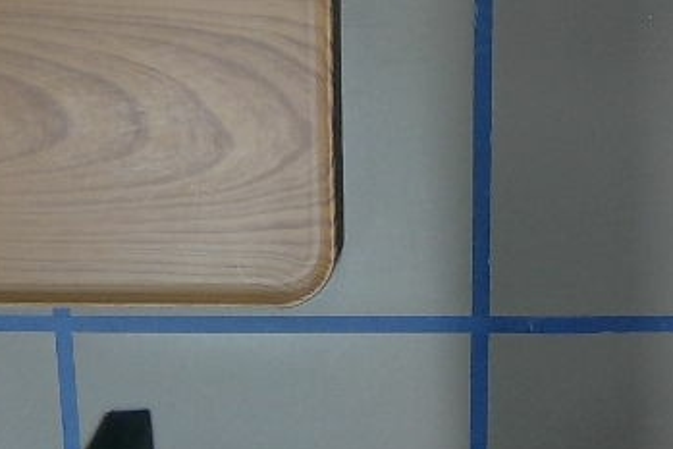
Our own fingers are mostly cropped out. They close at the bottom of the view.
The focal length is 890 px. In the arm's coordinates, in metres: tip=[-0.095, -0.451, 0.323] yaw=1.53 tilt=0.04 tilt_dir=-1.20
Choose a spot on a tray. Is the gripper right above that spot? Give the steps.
Tray: at (47, 105)
Where the gripper would land: (402, 132)
Error right in the image ≈ -0.198 m
Error up in the image ≈ 0.020 m
Image right, in the arm's axes = (cos(yaw), sin(yaw)) = (cos(1.53), sin(1.53)) = (0.041, 0.999)
Image up, in the arm's axes = (-sin(yaw), cos(yaw)) = (-0.999, 0.041)
Move = error right · image right + error up · image up = -0.198 · (0.041, 0.999) + 0.020 · (-0.999, 0.041) = (-0.028, -0.197) m
Target = tip + move = (-0.095, -0.451) + (-0.028, -0.197) = (-0.123, -0.648) m
Distance to move = √((-0.028)² + (-0.197)²) = 0.199 m
Lined up (within 0.02 m)? 0.199 ≥ 0.02, so no
